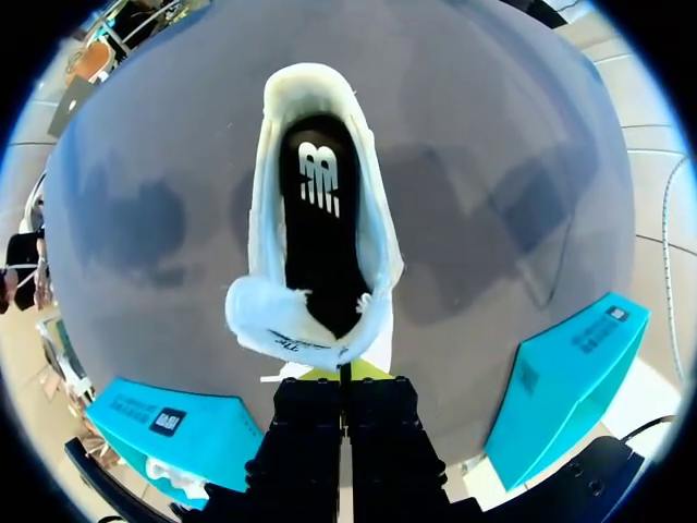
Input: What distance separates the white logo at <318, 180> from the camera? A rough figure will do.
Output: 16 cm, roughly.
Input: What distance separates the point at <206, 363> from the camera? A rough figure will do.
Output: 25 cm, roughly.
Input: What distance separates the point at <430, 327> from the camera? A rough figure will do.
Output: 24 cm, roughly.
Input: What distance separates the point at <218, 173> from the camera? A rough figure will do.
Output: 20 cm, roughly.
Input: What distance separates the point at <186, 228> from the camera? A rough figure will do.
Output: 21 cm, roughly.
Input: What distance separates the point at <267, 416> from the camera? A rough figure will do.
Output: 27 cm, roughly.
